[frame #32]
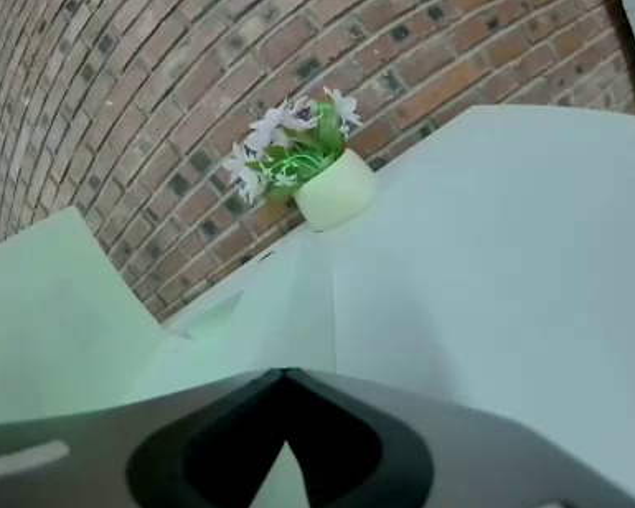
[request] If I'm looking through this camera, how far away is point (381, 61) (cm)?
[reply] 37.5 centimeters, roughly.
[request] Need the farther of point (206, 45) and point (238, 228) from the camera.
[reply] That would be point (238, 228).
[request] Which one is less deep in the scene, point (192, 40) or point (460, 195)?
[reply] That would be point (460, 195).
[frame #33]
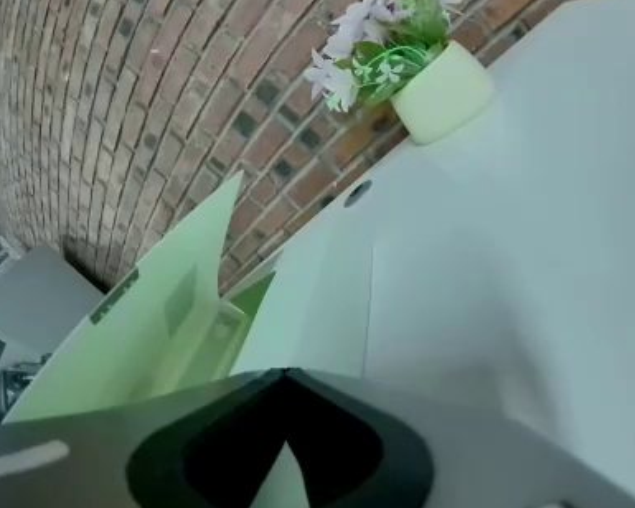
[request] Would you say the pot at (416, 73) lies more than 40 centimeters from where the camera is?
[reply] No
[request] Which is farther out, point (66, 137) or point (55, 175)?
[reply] Point (55, 175) is farther.
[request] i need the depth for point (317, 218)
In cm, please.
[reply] 48.1 centimeters from the camera.
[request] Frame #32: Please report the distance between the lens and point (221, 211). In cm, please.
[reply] Close to 51.1 centimeters.
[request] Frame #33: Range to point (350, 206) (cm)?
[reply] The camera is 37.9 centimeters from point (350, 206).
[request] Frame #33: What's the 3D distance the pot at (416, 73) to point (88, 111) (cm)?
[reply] I'd say 74.9 centimeters.
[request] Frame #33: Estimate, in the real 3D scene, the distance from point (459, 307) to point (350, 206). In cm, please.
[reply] Around 27.3 centimeters, point to point.
